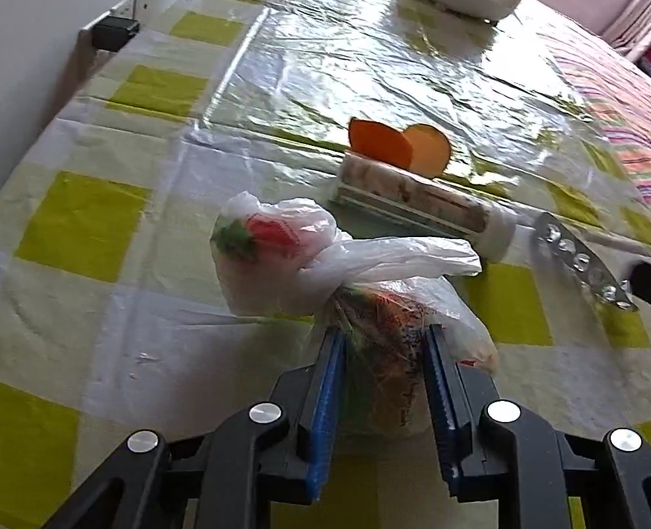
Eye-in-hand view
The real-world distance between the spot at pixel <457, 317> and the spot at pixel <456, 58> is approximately 40cm.
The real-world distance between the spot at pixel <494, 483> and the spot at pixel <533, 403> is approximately 14cm.
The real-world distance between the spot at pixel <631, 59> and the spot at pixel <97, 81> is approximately 298cm.
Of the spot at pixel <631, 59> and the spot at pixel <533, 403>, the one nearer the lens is the spot at pixel <533, 403>.
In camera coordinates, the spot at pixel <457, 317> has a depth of 11cm.
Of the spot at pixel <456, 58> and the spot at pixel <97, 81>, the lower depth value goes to the spot at pixel <97, 81>.
